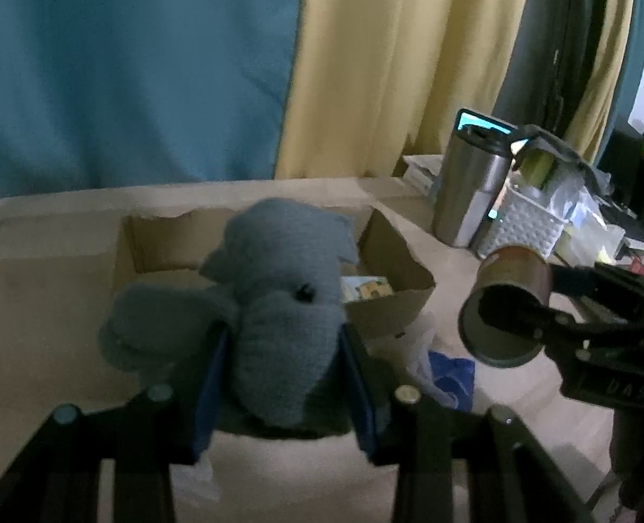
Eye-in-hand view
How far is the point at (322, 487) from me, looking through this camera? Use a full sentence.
The depth of the point at (322, 487) is 0.181 metres.
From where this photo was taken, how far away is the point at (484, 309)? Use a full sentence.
The camera sees the point at (484, 309) at a depth of 0.159 metres.
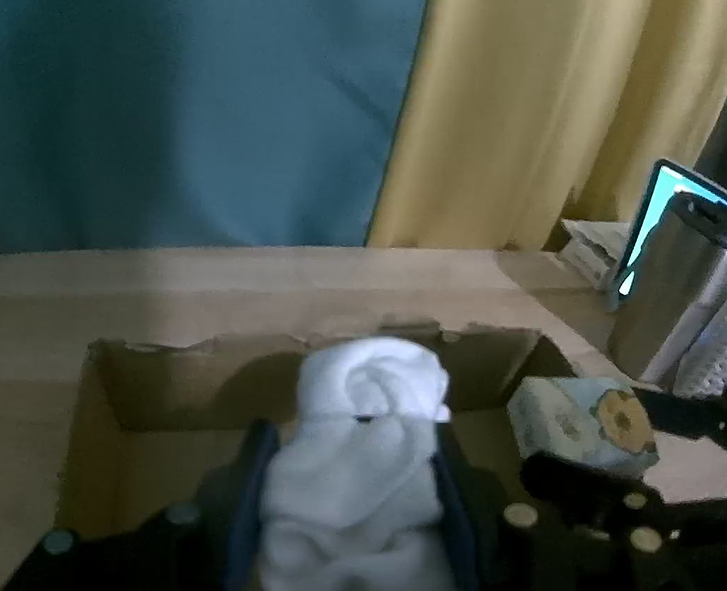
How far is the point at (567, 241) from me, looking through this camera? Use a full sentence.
The depth of the point at (567, 241) is 0.514 metres.
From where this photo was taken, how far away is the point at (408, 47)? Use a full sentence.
The camera sees the point at (408, 47) at a depth of 0.303 metres.
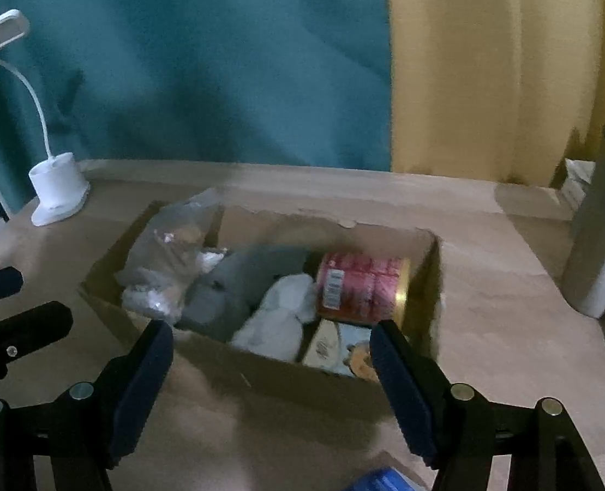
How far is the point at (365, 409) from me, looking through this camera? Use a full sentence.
The depth of the point at (365, 409) is 0.178 metres.
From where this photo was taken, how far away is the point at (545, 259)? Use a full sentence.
The camera sees the point at (545, 259) at a depth of 0.279 metres.
